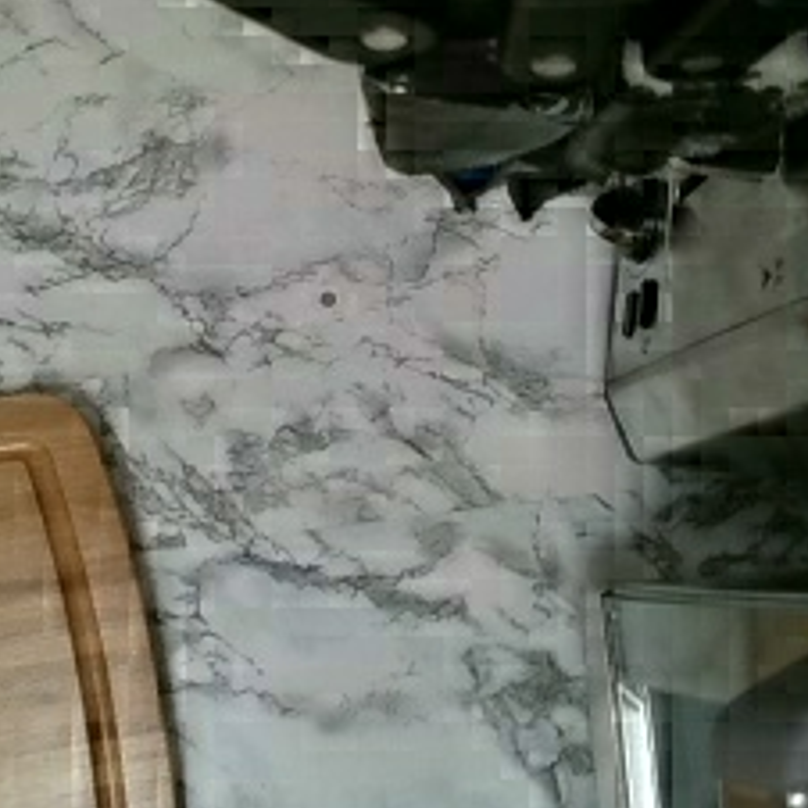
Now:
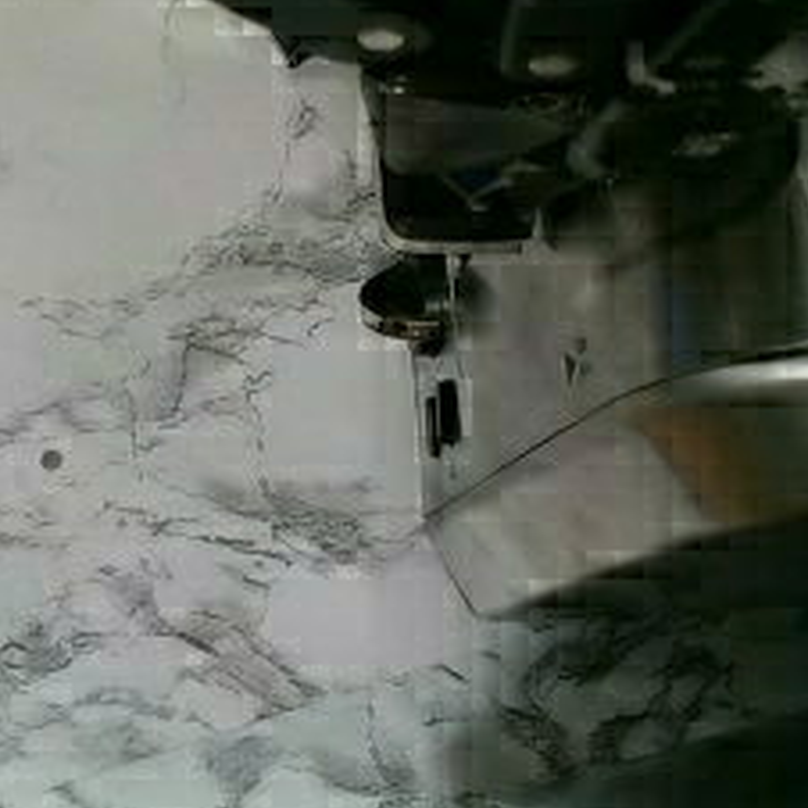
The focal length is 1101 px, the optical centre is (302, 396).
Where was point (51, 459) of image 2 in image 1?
[328, 298]
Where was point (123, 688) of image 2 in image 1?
[361, 471]
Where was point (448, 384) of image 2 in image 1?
[652, 283]
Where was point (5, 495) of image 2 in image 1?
[292, 319]
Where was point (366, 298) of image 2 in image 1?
[597, 208]
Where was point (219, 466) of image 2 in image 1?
[450, 323]
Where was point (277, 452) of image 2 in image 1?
[494, 319]
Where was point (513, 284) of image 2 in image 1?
[725, 217]
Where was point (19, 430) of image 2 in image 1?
[307, 273]
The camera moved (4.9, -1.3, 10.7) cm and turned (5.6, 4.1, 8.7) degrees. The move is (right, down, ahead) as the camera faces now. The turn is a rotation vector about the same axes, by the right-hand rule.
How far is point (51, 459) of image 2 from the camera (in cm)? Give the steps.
Same point in image 1: (328, 298)
Lens distortion: small
With the camera's turn undone = (328, 298) rotated by (-5.6, -4.1, -8.7) degrees = (243, 409)
Parallax in x = 243 - 51 = 192 px
Pixels from centre = 243 - 302 = -59 px
Depth = (focal length × move right - pixels from centre × move ahead) / parallax = (1101 × 4.9 - (-59) × 10.7) / 192 = (5394.9 - (-631.3)) / 192 = 6026.2 / 192 = 31.4 cm
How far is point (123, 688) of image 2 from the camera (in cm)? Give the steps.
Same point in image 1: (361, 471)
Lens distortion: small
With the camera's turn undone = (361, 471) rotated by (-5.6, -4.1, -8.7) degrees = (302, 576)
Parallax in x = 302 - 123 = 179 px
Pixels from centre = 302 - 302 = 0 px
Depth = (focal length × move right - pixels from centre × move ahead) / parallax = (1101 × 4.9 - 0 × 10.7) / 179 = (5394.9 - 0) / 179 = 5394.9 / 179 = 30.1 cm
